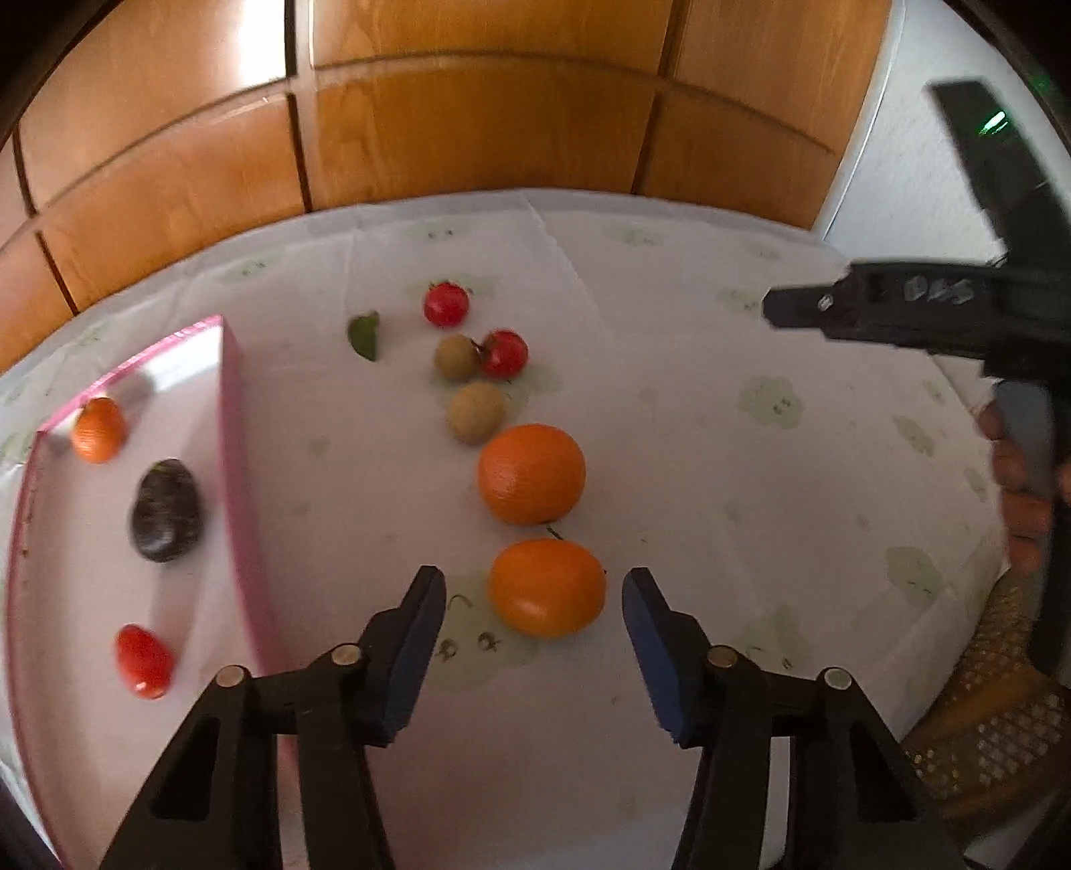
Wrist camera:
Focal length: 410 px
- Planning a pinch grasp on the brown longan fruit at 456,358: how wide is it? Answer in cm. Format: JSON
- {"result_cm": 2.3}
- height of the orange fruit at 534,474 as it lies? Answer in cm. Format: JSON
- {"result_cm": 3.6}
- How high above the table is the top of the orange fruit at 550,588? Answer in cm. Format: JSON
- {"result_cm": 2.8}
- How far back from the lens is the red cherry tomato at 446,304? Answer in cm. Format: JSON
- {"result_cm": 22.4}
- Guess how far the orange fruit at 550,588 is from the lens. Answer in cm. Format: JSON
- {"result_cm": 13.0}
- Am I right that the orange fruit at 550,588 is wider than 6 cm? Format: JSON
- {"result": false}
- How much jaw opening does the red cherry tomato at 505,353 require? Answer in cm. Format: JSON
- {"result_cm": 2.4}
